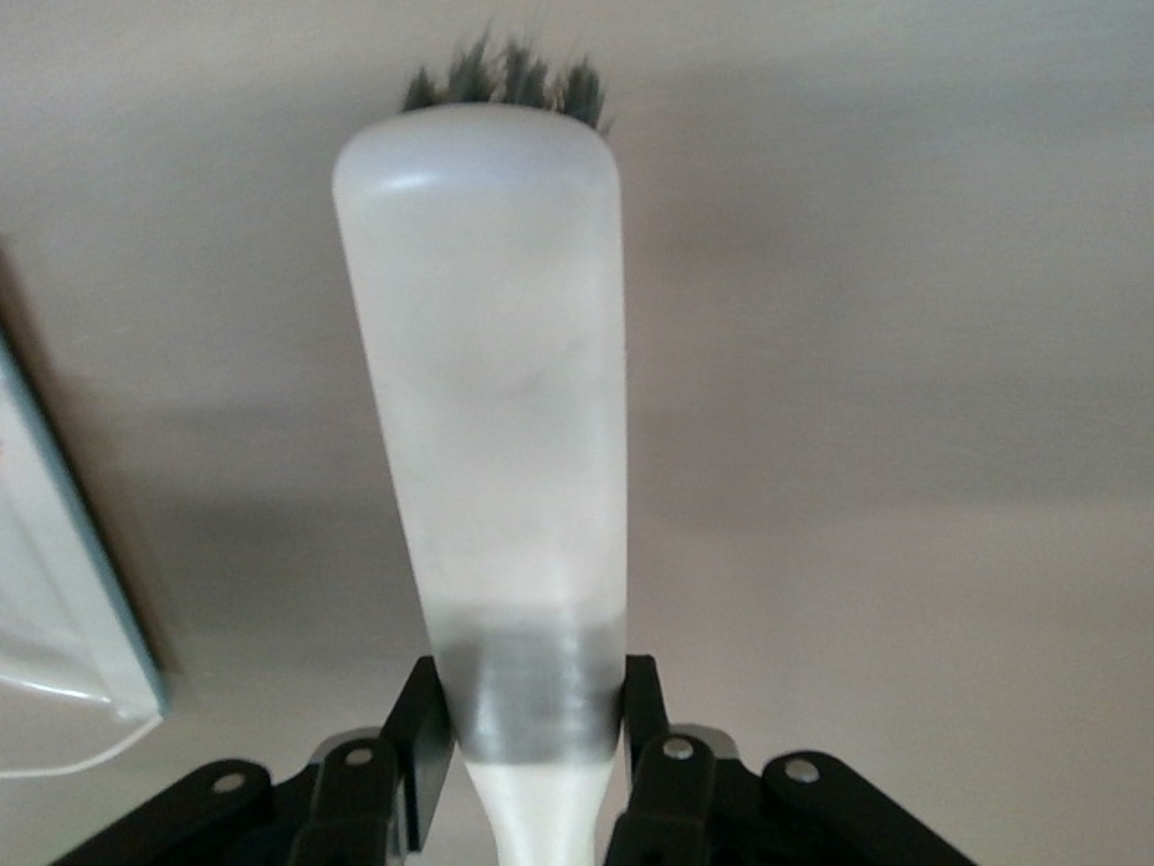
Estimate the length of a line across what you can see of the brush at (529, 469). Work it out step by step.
Real span: about 19.8 cm
Edges: (452, 64), (596, 817)
Span in the image = sqrt((596 - 452)^2 + (817 - 64)^2) = 767 px
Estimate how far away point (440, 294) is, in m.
0.106
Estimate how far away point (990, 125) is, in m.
0.183
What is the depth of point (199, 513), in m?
0.284
